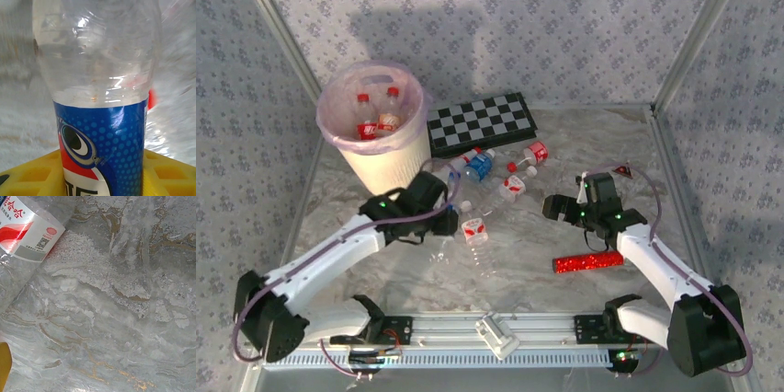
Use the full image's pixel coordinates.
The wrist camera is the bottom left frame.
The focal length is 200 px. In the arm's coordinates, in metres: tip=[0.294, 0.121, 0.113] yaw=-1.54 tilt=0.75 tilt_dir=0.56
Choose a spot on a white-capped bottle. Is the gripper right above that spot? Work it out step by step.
White-capped bottle: pixel (20, 231)
Spot straight below the gripper: (152, 333)
Offset right in the picture ≈ -0.107 m
Offset up in the picture ≈ 0.096 m
Picture right, in the arm's axes = (cos(yaw), sin(yaw)) = (cos(-1.54), sin(-1.54)) = (0.031, -1.000)
Picture up, in the arm's axes = (-sin(yaw), cos(yaw)) = (1.000, 0.031)
Move = offset right * picture right + offset up * picture up = -0.107 * (0.031, -1.000) + 0.096 * (1.000, 0.031) = (0.093, 0.110) m
Goal = tip + move = (0.294, 0.121) + (0.093, 0.110) = (0.387, 0.231) m
Length of the move = sqrt(0.093^2 + 0.110^2) = 0.144 m
Lined up (within 0.02 m)? 0.144 >= 0.02, so no
